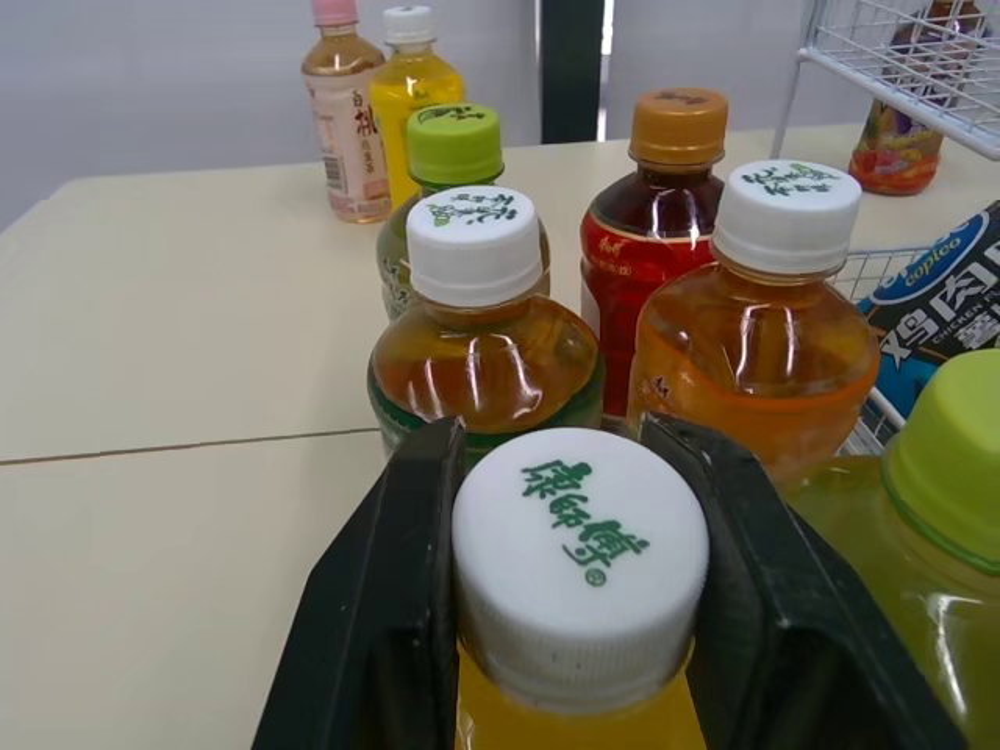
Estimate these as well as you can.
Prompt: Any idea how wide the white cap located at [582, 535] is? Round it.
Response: 3 cm, roughly.

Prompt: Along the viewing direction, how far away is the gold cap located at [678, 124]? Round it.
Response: It's about 19 cm away.

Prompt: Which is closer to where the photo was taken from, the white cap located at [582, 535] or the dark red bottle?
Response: Pretty sure it's the white cap.

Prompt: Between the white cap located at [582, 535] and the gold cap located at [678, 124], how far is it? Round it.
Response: My estimate is 16 cm.

